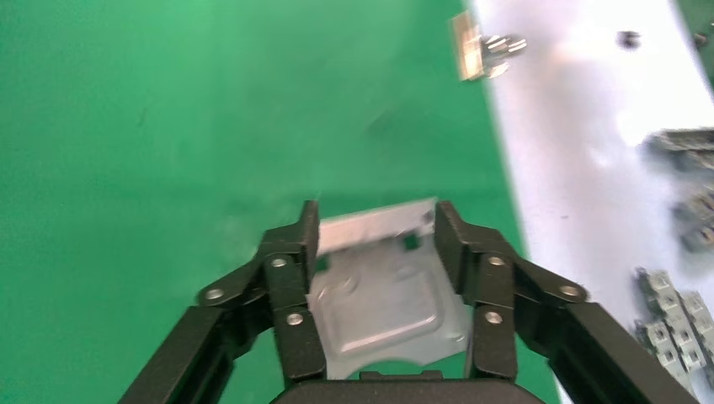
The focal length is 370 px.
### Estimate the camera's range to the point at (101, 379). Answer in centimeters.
22.5

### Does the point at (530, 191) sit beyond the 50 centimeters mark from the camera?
no

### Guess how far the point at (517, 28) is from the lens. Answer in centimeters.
38.9

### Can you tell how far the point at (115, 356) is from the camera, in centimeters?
23.0

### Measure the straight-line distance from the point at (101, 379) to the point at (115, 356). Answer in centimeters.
1.4

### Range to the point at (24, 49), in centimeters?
27.4

